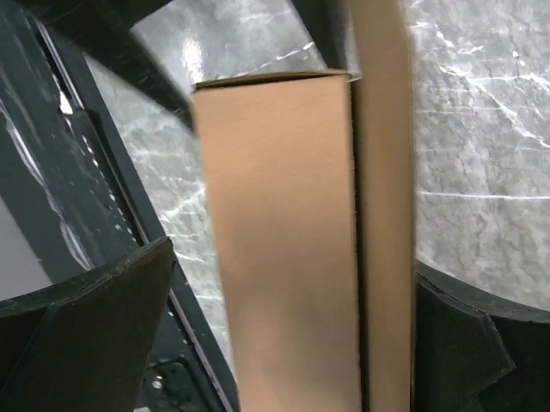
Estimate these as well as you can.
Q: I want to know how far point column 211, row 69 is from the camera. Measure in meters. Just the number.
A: 0.31
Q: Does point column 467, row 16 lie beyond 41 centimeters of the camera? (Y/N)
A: N
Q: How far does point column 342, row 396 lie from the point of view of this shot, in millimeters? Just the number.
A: 155
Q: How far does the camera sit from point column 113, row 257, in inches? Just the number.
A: 14
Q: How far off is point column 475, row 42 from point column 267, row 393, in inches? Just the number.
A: 12
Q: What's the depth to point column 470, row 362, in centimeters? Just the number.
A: 7
